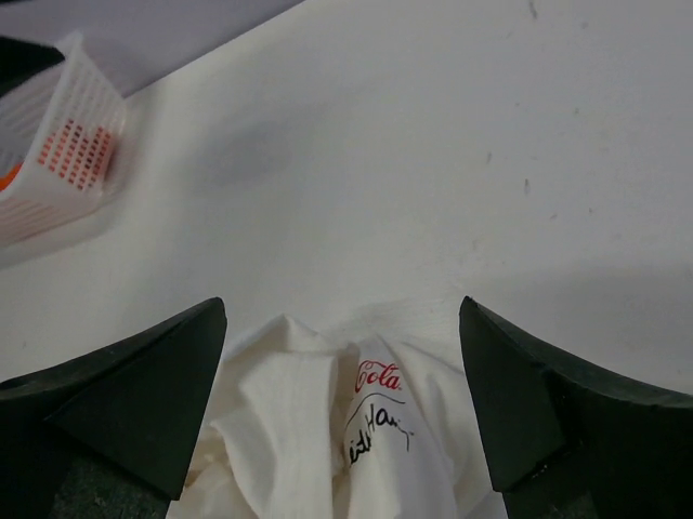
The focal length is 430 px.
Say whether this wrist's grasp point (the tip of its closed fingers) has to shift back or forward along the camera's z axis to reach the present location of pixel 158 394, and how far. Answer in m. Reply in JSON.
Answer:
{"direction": "back", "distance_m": 0.049}

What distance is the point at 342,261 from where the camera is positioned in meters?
0.331

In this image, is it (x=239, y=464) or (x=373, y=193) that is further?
(x=373, y=193)

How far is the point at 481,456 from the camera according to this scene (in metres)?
0.230

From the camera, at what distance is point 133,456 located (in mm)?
89

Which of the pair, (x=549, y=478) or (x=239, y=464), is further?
(x=239, y=464)

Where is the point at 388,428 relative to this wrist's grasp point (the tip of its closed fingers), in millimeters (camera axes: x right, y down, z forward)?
(21, 64, 54)

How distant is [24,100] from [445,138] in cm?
70.1

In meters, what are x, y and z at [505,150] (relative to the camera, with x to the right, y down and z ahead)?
(0.105, -0.075, 0.296)

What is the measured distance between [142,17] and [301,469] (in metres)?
0.590

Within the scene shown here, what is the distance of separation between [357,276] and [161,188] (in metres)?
0.316

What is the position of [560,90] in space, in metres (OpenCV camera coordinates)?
(0.142, -0.116, 0.293)

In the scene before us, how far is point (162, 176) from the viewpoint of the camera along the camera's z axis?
518 millimetres

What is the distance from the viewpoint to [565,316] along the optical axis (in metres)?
0.237

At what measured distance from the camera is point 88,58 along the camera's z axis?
0.562 metres

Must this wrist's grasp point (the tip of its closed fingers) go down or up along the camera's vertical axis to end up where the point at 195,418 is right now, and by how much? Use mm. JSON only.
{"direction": "down", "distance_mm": 29}

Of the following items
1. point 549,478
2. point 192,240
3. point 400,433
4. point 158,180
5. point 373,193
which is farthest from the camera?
point 158,180

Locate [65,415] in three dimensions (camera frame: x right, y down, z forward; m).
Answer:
(-0.047, 0.026, 0.068)

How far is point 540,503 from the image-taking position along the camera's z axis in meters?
0.083

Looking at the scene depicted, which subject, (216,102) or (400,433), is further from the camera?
(216,102)

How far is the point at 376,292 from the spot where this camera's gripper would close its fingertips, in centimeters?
15.7

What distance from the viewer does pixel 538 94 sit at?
0.983 ft

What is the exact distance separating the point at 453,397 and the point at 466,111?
0.213m

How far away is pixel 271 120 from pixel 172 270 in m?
0.188

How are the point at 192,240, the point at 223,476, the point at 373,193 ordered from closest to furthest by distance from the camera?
the point at 223,476, the point at 373,193, the point at 192,240

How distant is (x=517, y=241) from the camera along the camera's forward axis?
0.268m

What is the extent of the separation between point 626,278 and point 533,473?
0.185 m
